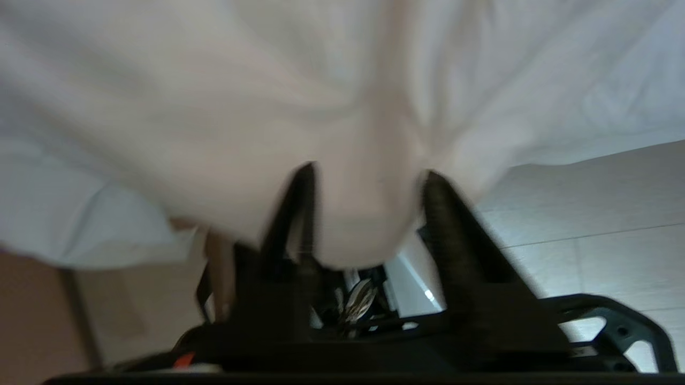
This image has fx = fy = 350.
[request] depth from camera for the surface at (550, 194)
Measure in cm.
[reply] 84.6 centimetres
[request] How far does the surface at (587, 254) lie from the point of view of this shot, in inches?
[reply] 34.2 inches
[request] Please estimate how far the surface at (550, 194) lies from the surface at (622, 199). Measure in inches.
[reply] 6.4 inches
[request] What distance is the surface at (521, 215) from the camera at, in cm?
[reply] 86.9 centimetres
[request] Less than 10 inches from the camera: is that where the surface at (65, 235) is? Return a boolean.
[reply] false
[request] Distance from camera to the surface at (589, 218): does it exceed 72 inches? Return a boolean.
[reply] false
